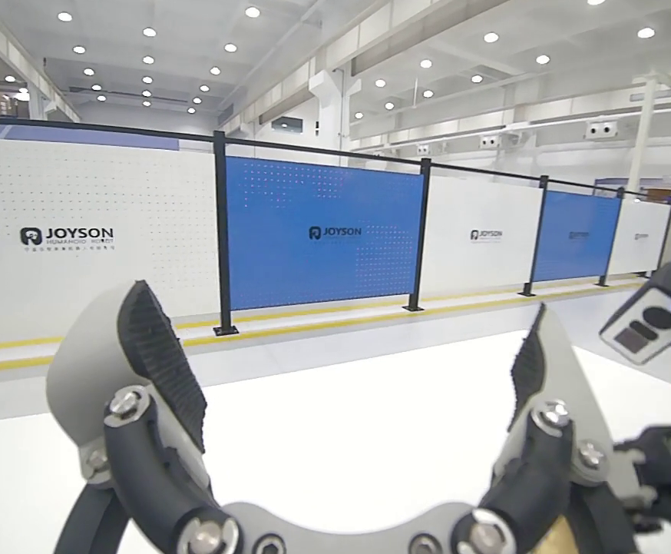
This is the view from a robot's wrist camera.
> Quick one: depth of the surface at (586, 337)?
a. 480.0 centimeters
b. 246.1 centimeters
b
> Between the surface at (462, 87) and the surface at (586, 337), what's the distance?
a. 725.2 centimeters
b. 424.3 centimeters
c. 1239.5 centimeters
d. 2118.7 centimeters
a
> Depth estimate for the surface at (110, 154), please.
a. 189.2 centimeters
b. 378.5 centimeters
a
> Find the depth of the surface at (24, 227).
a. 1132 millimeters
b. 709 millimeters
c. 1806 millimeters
c
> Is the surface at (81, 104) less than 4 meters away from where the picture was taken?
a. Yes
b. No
b
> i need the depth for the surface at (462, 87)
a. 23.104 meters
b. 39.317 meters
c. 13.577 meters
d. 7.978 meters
d
